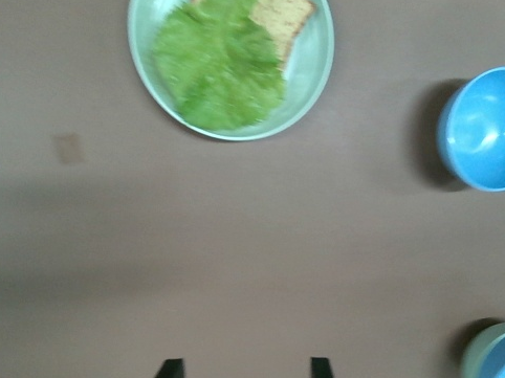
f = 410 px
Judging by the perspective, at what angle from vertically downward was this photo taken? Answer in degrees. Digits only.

11

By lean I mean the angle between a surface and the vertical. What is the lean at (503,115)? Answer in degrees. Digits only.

57

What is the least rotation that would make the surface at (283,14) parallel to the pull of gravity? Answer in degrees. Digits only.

85

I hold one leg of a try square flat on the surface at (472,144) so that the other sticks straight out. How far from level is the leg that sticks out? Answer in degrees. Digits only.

83

